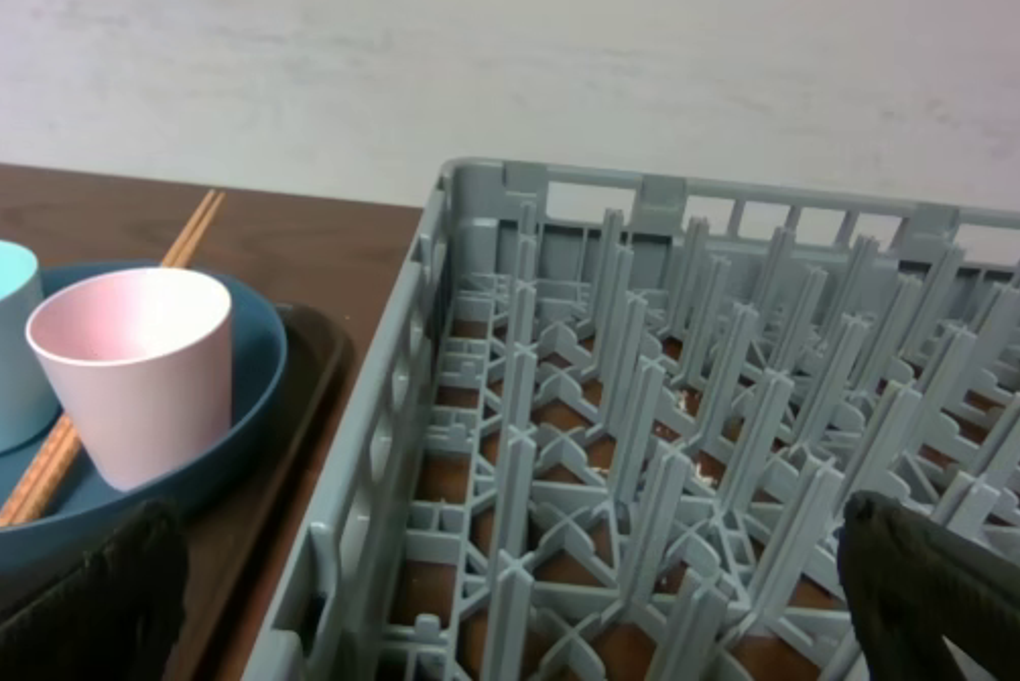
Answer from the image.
### Confirm or deny: the pink cup is wider than 1 inch. Write 1 for yes and 0 for no.
1

